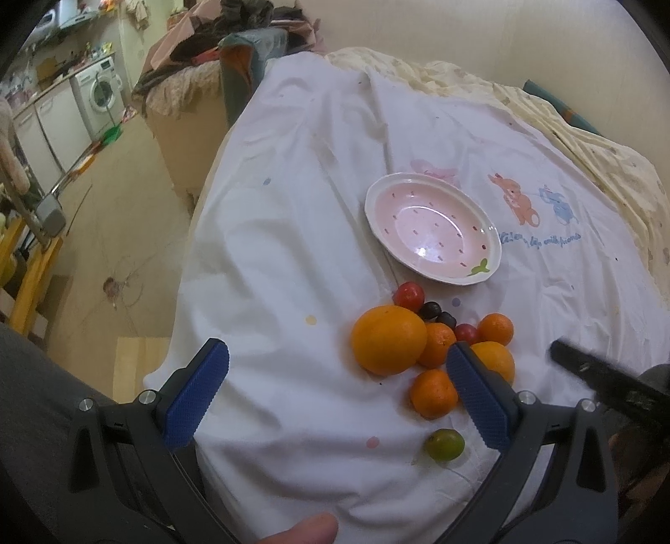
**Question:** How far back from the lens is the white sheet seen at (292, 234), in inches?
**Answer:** 10.4 in or so.

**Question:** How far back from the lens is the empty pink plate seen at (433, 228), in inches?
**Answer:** 13.5 in or so.

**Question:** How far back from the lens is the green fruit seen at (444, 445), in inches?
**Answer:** 6.1 in or so.

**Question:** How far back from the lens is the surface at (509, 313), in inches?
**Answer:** 10.4 in or so.

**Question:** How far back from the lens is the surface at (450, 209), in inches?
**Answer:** 14.4 in or so.

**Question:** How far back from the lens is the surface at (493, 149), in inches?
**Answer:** 19.5 in or so.

